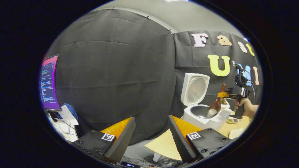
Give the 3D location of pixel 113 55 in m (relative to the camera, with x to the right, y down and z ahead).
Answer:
(-0.302, -0.280, 0.517)

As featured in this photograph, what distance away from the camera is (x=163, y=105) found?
1.038 m

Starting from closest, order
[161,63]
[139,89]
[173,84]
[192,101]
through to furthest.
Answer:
[192,101] < [139,89] < [161,63] < [173,84]

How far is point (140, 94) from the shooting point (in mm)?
792

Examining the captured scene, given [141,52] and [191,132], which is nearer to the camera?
[191,132]

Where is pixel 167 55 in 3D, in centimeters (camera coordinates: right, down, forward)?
(26.4, -51.3, 102.2)

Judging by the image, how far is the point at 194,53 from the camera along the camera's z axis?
90.7cm

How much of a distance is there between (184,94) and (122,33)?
0.809 meters

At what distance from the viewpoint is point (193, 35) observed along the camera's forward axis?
2.830ft

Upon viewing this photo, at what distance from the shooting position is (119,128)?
9.5 centimetres

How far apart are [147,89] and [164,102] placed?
0.399 m

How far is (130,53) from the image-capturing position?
620 millimetres

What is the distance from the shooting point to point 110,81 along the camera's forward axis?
548 mm

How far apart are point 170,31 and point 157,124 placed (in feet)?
6.415

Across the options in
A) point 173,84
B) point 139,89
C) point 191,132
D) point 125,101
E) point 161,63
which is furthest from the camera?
point 173,84

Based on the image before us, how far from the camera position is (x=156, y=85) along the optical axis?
92.3 cm

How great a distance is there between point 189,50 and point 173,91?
0.816 meters

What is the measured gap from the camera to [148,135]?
3.052 feet

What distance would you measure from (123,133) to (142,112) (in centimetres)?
81.4

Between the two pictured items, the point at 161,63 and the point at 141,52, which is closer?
the point at 141,52

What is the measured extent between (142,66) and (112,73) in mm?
337

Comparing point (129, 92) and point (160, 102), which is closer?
point (129, 92)

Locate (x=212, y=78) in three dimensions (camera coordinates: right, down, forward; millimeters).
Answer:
(836, -105, 750)
